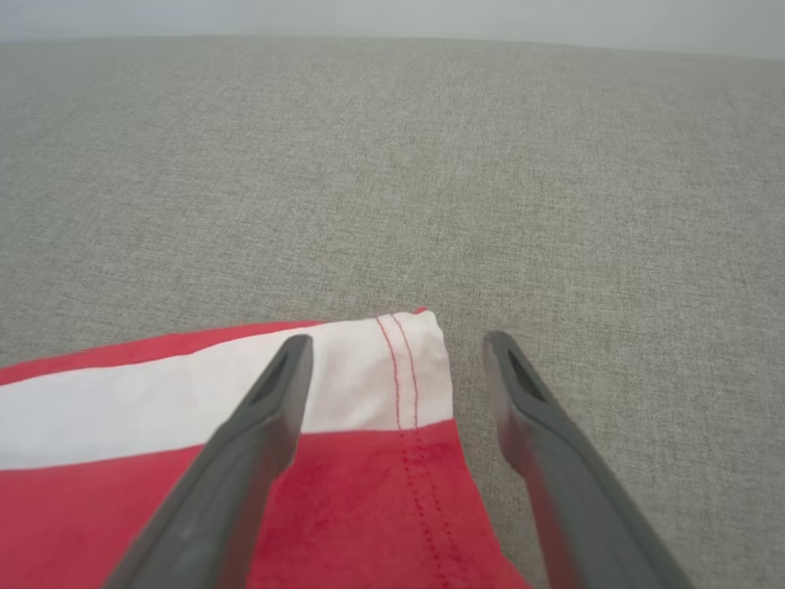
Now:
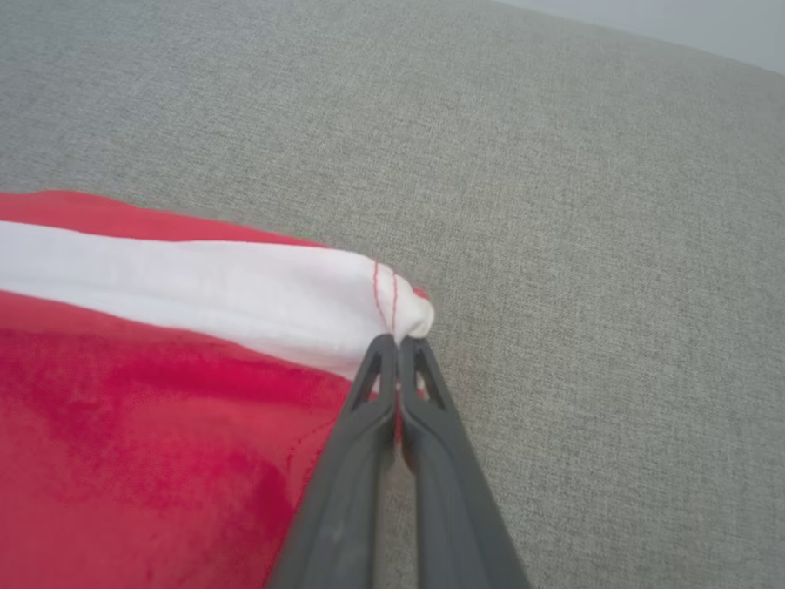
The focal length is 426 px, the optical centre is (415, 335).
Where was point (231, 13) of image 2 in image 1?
[316, 110]
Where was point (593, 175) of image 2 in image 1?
[754, 238]
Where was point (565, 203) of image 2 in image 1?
[734, 278]
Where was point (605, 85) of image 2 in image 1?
[727, 126]
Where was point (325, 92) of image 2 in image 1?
[436, 186]
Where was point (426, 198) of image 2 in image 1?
[577, 295]
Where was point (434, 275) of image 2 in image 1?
[614, 392]
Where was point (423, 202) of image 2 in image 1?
[576, 301]
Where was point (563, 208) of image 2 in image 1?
[734, 285]
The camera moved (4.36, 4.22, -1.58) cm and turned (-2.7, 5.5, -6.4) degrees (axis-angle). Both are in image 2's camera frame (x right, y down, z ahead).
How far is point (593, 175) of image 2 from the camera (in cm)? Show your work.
In image 1: (754, 238)
Lens distortion: small
Without the rotation = (754, 238) rotated by (2.7, -5.5, 6.4) degrees = (704, 258)
Shift in x = 704 - 593 = 111 px
Pixels from centre = 704 - 415 = 289 px
Depth = (focal length * move right - pixels from centre * move ahead) / shift = (426 * 4.36 - 289 * (-1.58)) / 111 = (1857.36 - (-456.62)) / 111 = 2313.98 / 111 = 20.8 cm
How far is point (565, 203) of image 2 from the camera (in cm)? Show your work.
In image 1: (734, 278)
Lens distortion: small
Without the rotation = (734, 278) rotated by (2.7, -5.5, 6.4) degrees = (681, 293)
Shift in x = 681 - 565 = 116 px
Pixels from centre = 681 - 415 = 266 px
Depth = (focal length * move right - pixels from centre * move ahead) / shift = (426 * 4.36 - 266 * (-1.58)) / 116 = (1857.36 - (-420.28)) / 116 = 2277.64 / 116 = 19.6 cm
